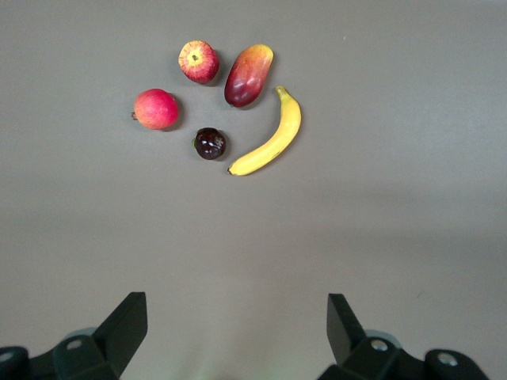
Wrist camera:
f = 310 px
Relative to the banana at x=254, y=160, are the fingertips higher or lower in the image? lower
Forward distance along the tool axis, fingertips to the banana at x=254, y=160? 42.4 cm
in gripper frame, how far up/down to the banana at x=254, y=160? up: 8.8 cm
